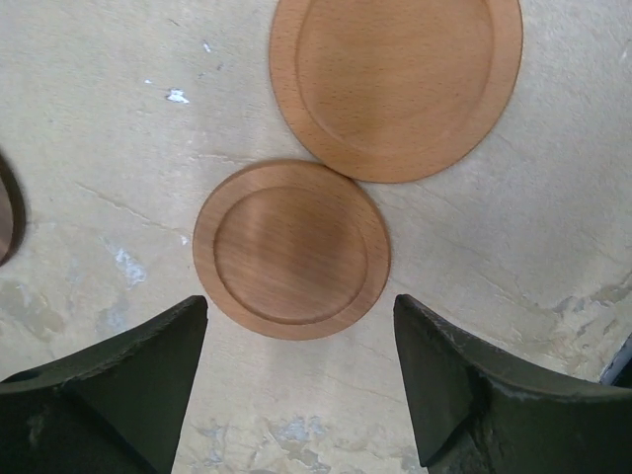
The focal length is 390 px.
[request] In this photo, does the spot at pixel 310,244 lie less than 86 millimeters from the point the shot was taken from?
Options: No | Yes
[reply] No
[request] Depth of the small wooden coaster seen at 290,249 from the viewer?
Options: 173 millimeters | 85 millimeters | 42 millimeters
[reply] 173 millimeters
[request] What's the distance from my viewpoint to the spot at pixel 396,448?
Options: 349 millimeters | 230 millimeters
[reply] 230 millimeters
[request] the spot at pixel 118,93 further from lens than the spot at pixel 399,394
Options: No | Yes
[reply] No
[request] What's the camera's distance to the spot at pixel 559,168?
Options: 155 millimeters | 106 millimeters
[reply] 155 millimeters
